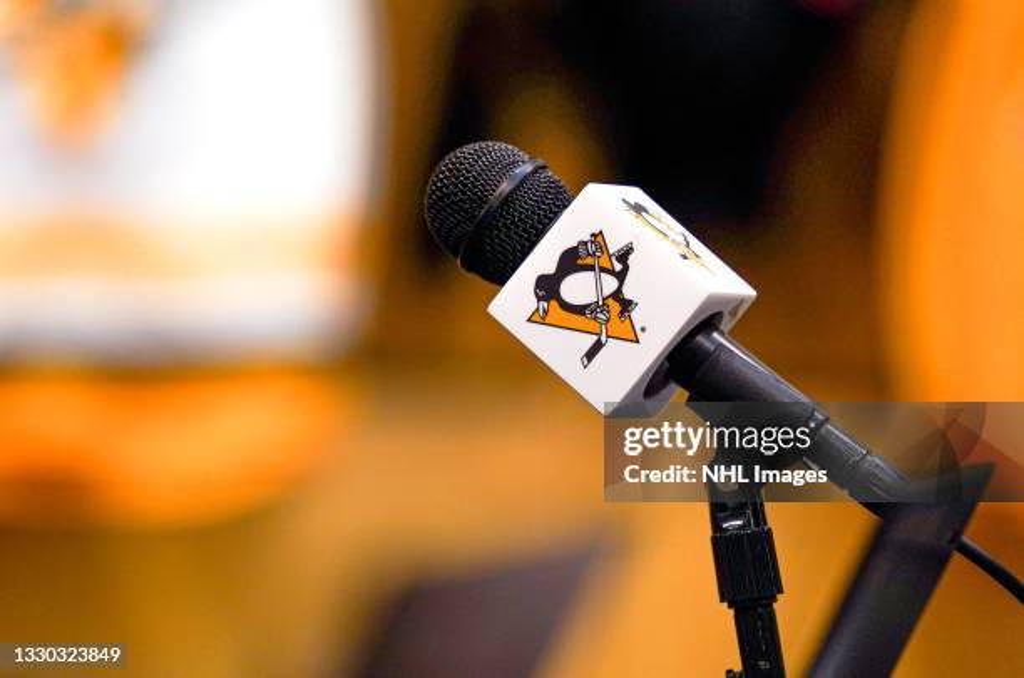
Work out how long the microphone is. 21.7 centimeters.
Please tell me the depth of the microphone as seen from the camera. 58.8 centimeters.
